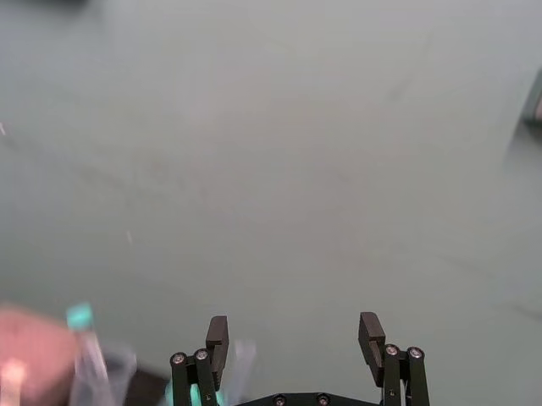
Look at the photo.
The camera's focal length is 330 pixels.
The camera's distance to the spot at column 229, row 144 comes out to 20.1 inches.
The estimated depth of the spot at column 107, row 318 from the camera is 24.1 inches.
The segment joining the spot at column 7, row 164 and the spot at column 343, row 222 has a length of 23.0 inches.
The camera is separated from the spot at column 7, row 164 by 22.7 inches.
